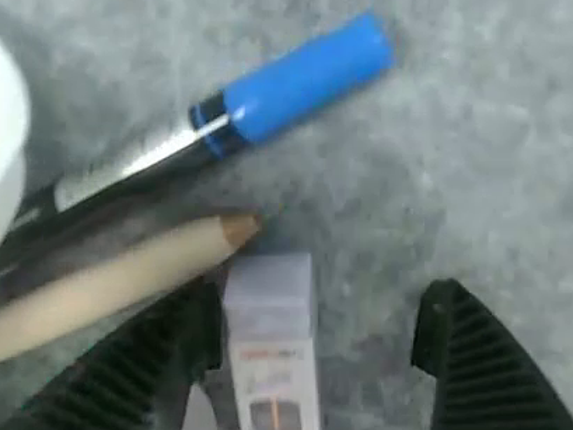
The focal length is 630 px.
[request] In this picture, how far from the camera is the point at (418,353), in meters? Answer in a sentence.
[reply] The range from the camera to the point at (418,353) is 0.121 metres.
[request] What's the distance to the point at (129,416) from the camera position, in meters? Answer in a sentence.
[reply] From where the picture was taken, the point at (129,416) is about 0.095 metres away.
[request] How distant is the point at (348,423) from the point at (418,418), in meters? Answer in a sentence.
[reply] In the real scene, the point at (418,418) and the point at (348,423) are separated by 0.016 metres, point to point.
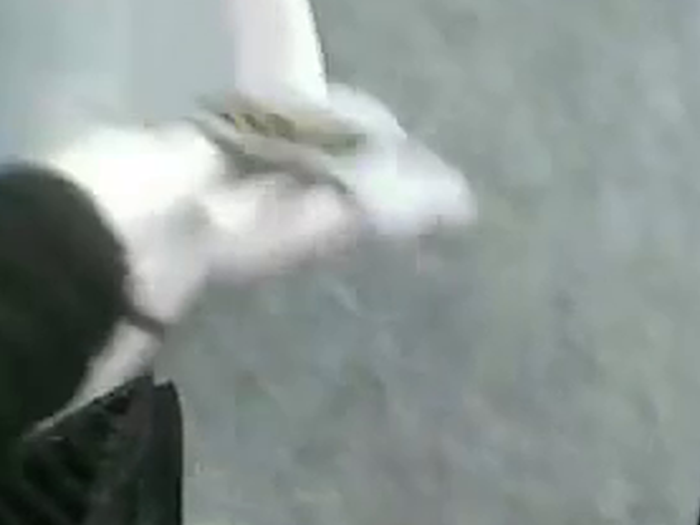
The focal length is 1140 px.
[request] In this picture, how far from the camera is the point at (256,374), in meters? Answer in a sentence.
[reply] The range from the camera to the point at (256,374) is 0.237 metres.
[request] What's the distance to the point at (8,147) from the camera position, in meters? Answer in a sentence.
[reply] From where the picture was taken, the point at (8,147) is about 0.222 metres away.
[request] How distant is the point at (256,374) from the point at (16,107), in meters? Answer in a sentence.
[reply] In the real scene, the point at (16,107) and the point at (256,374) are separated by 0.073 metres, point to point.
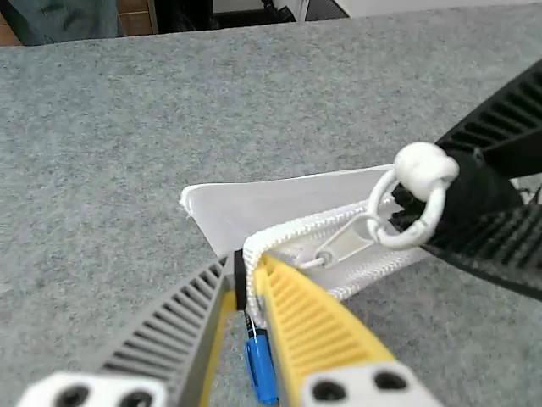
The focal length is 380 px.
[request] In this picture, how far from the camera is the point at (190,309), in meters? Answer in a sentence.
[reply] The range from the camera to the point at (190,309) is 0.099 metres.
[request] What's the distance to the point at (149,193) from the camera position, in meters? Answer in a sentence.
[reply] From where the picture was taken, the point at (149,193) is about 0.323 metres away.
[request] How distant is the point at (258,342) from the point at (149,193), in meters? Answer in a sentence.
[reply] In the real scene, the point at (149,193) and the point at (258,342) are separated by 0.154 metres, point to point.
